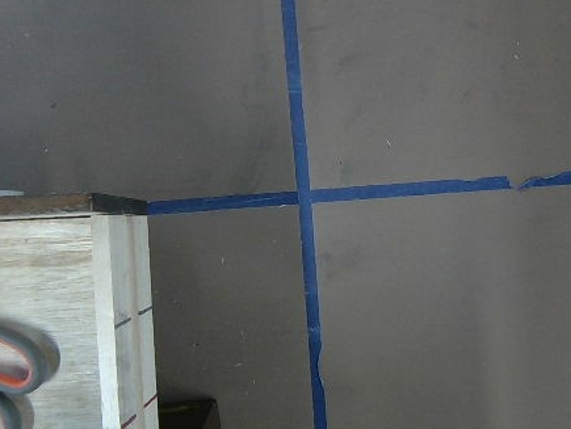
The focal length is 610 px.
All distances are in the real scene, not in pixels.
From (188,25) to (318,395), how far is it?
0.296 m

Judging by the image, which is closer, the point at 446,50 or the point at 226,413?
the point at 446,50

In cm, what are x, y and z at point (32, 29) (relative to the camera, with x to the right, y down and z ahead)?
(-18.2, -13.3, 46.5)

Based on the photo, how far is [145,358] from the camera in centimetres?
35.2

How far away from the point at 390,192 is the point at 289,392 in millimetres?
177

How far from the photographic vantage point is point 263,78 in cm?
45.5

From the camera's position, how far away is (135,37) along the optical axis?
1.506 feet

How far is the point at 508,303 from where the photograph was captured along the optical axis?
45.7cm

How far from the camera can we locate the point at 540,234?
44.9cm

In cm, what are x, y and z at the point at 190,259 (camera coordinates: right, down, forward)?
(-7.2, 3.4, 47.3)

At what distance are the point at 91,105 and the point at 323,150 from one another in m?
0.174

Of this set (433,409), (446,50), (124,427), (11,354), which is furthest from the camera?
(433,409)

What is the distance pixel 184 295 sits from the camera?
1.565 feet

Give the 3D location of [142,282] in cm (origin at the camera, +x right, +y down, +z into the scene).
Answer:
(-8.2, 3.9, 35.6)

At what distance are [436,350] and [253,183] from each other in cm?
19.2

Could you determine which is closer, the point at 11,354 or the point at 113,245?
the point at 113,245

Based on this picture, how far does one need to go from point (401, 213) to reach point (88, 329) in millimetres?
233

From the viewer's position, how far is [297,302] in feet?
1.543

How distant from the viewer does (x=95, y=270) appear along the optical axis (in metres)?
0.311

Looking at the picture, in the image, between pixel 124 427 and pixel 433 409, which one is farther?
pixel 433 409

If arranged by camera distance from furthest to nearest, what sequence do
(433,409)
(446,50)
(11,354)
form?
(433,409), (446,50), (11,354)

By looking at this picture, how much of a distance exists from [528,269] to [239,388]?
24.4 centimetres

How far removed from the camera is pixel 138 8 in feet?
1.498
